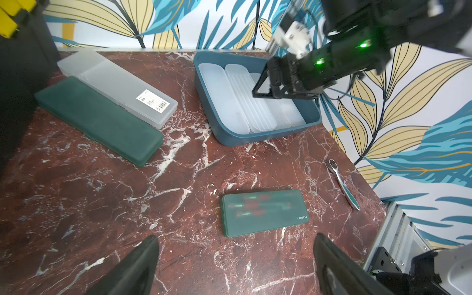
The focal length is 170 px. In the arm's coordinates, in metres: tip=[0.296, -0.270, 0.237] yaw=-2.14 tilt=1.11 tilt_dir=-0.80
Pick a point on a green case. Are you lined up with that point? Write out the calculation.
Green case: pixel (77, 105)
Where the gripper would land if lowered straight down: (178, 256)
Offset right in the image: about -0.209 m
Offset up in the image: about 0.204 m
Image right, in the arm's axes = (cos(yaw), sin(yaw)) = (cos(-2.14), sin(-2.14)) = (-0.539, -0.842)
Image up, in the arm's axes = (-sin(yaw), cos(yaw)) = (0.842, -0.539)
Move = offset right * image right + offset up * image up = -0.209 * (-0.539, -0.842) + 0.204 * (0.842, -0.539) = (0.284, 0.066) m
Goal = tip + move = (0.296, -0.270) + (0.284, 0.066) = (0.580, -0.204) m
Length of the move = sqrt(0.284^2 + 0.066^2) = 0.292 m
Lined up (within 0.02 m)? 0.292 >= 0.02, so no
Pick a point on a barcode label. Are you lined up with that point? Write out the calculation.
Barcode label: pixel (146, 97)
Where the gripper would land if lowered straight down: (178, 256)
Offset right in the image: about -0.117 m
Offset up in the image: about 0.260 m
Image right, in the arm's axes = (cos(yaw), sin(yaw)) = (cos(-2.14), sin(-2.14)) = (-0.539, -0.842)
Image up, in the arm's axes = (-sin(yaw), cos(yaw)) = (0.842, -0.539)
Move = offset right * image right + offset up * image up = -0.117 * (-0.539, -0.842) + 0.260 * (0.842, -0.539) = (0.282, -0.042) m
Goal = tip + move = (0.296, -0.270) + (0.282, -0.042) = (0.578, -0.312) m
Length of the move = sqrt(0.282^2 + (-0.042)^2) = 0.285 m
Lined up (within 0.02 m)? 0.285 >= 0.02, so no
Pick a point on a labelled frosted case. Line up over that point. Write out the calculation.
Labelled frosted case: pixel (122, 87)
Where the gripper would land if lowered straight down: (178, 256)
Offset right in the image: about -0.163 m
Offset up in the image: about 0.266 m
Image right, in the arm's axes = (cos(yaw), sin(yaw)) = (cos(-2.14), sin(-2.14)) = (-0.539, -0.842)
Image up, in the arm's axes = (-sin(yaw), cos(yaw)) = (0.842, -0.539)
Move = offset right * image right + offset up * image up = -0.163 * (-0.539, -0.842) + 0.266 * (0.842, -0.539) = (0.312, -0.006) m
Goal = tip + move = (0.296, -0.270) + (0.312, -0.006) = (0.608, -0.276) m
Length of the move = sqrt(0.312^2 + (-0.006)^2) = 0.312 m
Lined up to begin with (within 0.02 m)? 0.312 >= 0.02, so no
